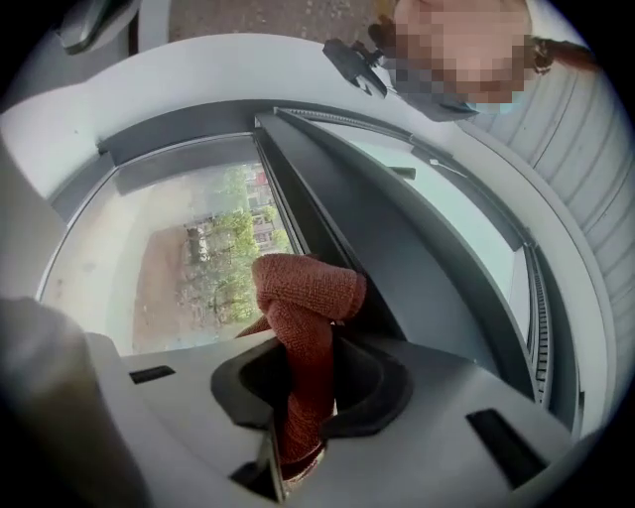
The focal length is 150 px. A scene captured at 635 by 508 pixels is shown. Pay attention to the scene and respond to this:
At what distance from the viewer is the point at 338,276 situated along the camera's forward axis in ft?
0.275

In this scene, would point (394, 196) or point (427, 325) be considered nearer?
point (427, 325)

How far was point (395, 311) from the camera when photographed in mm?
93

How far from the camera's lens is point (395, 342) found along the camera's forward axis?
0.221 feet

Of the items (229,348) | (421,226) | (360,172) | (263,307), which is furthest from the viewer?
(360,172)

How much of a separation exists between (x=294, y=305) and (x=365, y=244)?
0.231 ft

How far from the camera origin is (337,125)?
1.680ft

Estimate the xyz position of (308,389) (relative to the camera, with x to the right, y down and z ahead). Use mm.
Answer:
(-4, 82, 70)

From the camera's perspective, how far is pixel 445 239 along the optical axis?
10.2 centimetres

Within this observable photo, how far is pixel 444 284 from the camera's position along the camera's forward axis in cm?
9.0

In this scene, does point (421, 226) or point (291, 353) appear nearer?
point (291, 353)

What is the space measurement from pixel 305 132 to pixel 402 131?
2.459ft

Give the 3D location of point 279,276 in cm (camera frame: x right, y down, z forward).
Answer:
(-2.0, 1.5, 8.3)

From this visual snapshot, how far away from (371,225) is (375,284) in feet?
0.168

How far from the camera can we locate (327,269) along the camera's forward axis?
0.087 m

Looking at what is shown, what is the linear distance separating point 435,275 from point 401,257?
30 millimetres

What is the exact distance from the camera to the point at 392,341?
69 mm
